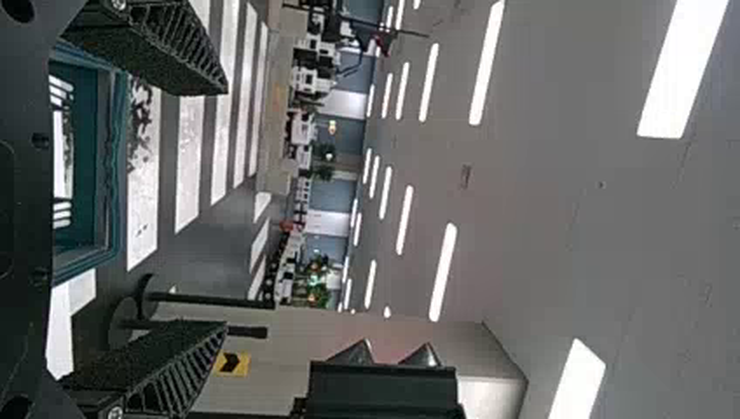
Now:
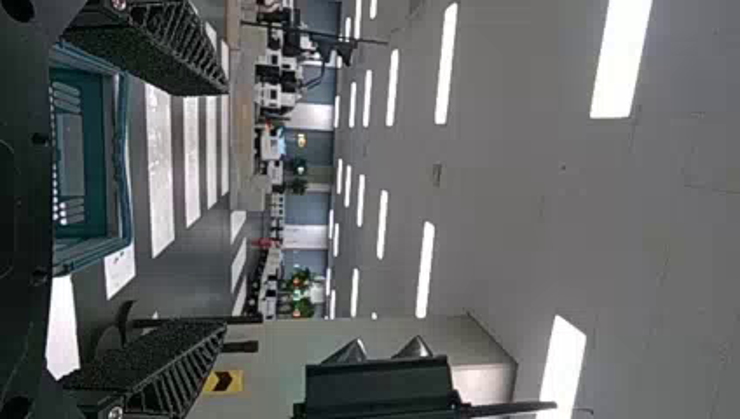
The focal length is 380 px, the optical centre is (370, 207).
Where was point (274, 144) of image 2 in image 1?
[305, 128]
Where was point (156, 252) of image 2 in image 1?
[178, 227]
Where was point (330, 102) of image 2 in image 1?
[365, 90]
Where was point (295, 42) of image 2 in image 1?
[336, 28]
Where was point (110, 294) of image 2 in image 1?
[131, 265]
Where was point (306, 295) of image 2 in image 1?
[322, 281]
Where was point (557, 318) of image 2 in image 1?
[576, 342]
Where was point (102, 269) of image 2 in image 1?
[124, 241]
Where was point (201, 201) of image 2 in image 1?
[227, 180]
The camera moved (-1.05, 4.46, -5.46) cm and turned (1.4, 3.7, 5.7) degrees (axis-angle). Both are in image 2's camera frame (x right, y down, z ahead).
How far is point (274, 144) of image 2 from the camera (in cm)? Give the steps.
Match in image 1: (305, 128)
Lens distortion: small
With the camera's turn undone = (305, 128) rotated by (-1.4, -3.7, -5.7) degrees = (273, 145)
Shift in x = 273 − 274 = -1 px, too small to triangulate
Depth ≈ 905.3 cm
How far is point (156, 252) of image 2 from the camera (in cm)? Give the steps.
Match in image 1: (178, 227)
Lens distortion: small
With the camera's turn undone = (178, 227) rotated by (-1.4, -3.7, -5.7) degrees = (149, 258)
Shift in x = 149 − 156 = -7 px, too small to triangulate
Depth ≈ 306.1 cm
